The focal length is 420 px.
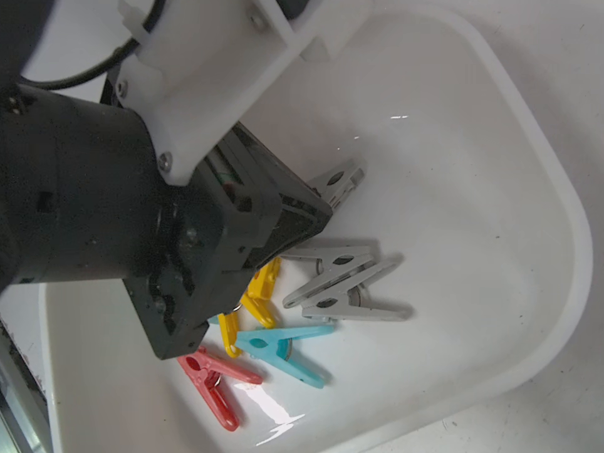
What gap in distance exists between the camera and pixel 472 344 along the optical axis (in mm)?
194

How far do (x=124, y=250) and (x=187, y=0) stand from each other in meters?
0.077

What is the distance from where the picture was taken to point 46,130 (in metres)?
0.122

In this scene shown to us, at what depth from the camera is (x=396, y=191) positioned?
0.748ft

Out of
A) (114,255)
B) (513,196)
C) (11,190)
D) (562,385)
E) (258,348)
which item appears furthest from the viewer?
(258,348)

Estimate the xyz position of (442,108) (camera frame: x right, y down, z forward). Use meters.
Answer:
(0.078, -0.060, 0.232)

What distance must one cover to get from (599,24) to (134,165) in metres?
0.234

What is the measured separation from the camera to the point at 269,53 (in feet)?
0.454

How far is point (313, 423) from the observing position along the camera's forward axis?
21.3 cm

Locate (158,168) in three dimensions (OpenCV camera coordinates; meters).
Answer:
(-0.047, -0.017, 0.142)

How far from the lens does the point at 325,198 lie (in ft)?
0.782

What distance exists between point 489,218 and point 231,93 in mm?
140

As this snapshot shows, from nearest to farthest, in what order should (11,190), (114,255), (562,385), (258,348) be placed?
(11,190) → (114,255) → (562,385) → (258,348)

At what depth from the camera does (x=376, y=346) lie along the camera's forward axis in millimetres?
210

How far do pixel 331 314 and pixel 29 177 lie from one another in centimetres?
14.7

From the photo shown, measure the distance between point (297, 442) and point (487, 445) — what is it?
0.092 meters

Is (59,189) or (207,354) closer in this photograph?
(59,189)

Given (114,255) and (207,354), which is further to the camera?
(207,354)

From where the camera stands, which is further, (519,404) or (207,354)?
(207,354)

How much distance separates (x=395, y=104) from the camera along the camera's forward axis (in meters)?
0.242

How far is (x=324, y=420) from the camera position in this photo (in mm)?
211

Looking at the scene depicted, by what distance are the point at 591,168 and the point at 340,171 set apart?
0.124 m

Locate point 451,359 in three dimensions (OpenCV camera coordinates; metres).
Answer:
(0.072, 0.060, 0.196)
